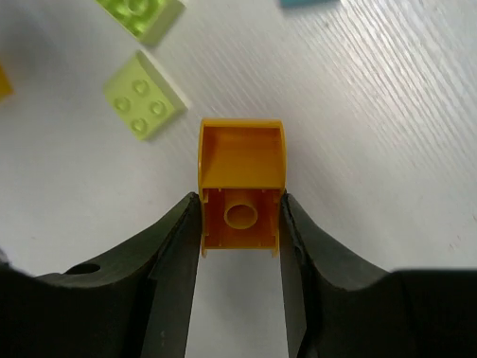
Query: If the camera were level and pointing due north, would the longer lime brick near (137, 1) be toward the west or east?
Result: West
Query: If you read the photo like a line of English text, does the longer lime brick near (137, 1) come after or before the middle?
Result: Before
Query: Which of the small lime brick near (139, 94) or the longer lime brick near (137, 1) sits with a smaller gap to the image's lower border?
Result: The small lime brick
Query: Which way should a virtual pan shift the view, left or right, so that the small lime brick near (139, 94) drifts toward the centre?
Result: Left
